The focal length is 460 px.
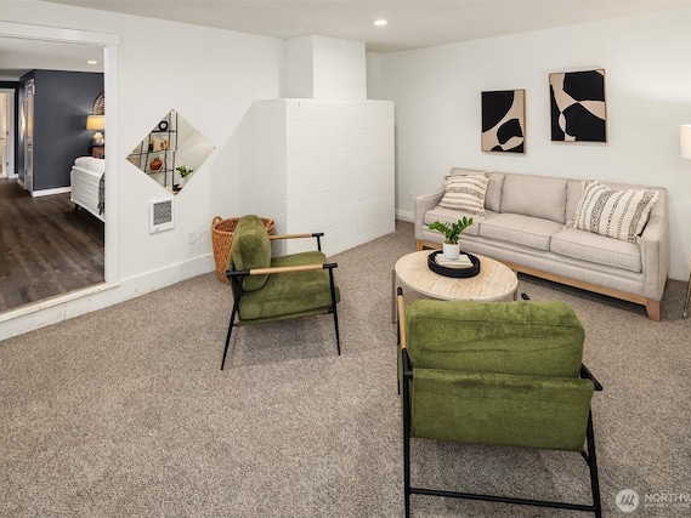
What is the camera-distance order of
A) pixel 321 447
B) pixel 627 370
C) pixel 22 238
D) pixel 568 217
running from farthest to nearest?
pixel 568 217 > pixel 22 238 > pixel 627 370 > pixel 321 447

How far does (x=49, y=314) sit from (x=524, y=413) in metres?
3.37

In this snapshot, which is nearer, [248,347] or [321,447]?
[321,447]

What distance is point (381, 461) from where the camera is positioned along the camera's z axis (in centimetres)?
209

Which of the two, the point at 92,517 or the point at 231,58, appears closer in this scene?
the point at 92,517

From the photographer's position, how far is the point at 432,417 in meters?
1.75

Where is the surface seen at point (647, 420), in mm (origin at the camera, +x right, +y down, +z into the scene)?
(1535, 820, 2363)

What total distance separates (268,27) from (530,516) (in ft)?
13.8

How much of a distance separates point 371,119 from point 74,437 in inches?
170

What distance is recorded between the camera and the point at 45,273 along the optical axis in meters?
3.74

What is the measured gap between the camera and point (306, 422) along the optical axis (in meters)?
2.36

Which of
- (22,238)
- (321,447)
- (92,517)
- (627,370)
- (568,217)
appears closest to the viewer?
(92,517)

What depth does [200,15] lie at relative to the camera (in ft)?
12.3

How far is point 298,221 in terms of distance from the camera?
4.68m

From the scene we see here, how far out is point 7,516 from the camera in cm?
178

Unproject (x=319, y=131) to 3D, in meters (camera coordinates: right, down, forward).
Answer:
(-0.26, -1.31, 4.75)

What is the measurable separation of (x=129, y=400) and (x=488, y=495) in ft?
6.25

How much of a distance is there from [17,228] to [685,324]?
16.6 feet

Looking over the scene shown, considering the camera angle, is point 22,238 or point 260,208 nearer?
point 22,238

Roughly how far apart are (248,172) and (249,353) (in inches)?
92.1

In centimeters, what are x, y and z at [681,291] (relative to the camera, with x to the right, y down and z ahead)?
(291, 28, 403)

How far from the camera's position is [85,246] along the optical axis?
3.93 metres

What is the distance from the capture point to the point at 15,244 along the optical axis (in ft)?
11.6
